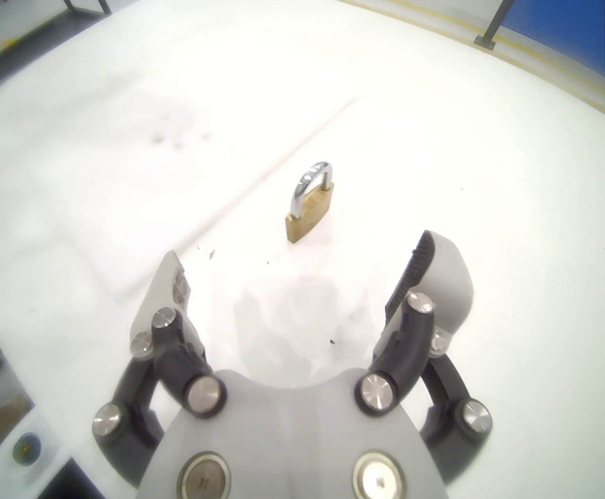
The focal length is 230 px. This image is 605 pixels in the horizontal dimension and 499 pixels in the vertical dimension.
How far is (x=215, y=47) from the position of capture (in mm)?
291

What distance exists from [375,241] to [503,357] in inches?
4.75

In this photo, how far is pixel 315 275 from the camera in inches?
6.76

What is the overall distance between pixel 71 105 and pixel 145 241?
9.14 inches

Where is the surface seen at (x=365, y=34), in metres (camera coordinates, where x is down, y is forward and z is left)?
(-0.290, 0.302, -0.096)

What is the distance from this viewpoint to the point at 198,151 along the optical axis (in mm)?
216

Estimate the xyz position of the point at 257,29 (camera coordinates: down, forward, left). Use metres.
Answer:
(-0.303, 0.308, 0.055)

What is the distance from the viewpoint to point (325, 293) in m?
0.17

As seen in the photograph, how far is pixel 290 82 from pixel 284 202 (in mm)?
165

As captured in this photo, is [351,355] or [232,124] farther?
[232,124]

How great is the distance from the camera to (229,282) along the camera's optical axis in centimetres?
16.9

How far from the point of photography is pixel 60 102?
25.5 cm

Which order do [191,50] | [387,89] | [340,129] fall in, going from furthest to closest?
1. [191,50]
2. [387,89]
3. [340,129]

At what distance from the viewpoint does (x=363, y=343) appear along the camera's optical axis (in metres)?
0.15

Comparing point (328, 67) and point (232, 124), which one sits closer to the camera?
point (232, 124)

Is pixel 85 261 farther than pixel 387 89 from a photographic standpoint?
No

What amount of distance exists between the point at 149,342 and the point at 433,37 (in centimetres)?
46.8

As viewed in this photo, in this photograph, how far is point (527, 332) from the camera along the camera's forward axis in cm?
15.4

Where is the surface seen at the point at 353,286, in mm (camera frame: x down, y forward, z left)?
(34, 169, -42)

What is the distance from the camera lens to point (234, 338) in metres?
0.15

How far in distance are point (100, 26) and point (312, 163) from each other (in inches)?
18.47

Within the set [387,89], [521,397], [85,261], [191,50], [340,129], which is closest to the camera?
[521,397]

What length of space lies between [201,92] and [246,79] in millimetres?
55
